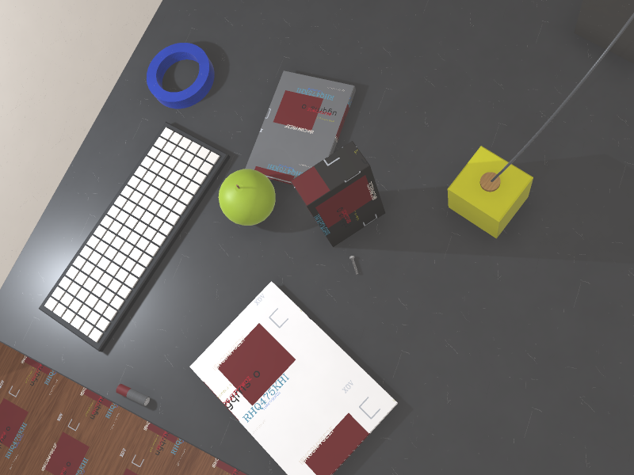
the surface at (142, 423) depth (from camera) (cm)	188.0
the keyboard at (133, 235) z distance from camera (cm)	103.2
sensor-to-book at (300, 126) distance (cm)	103.3
the battery at (132, 394) camera depth (cm)	95.9
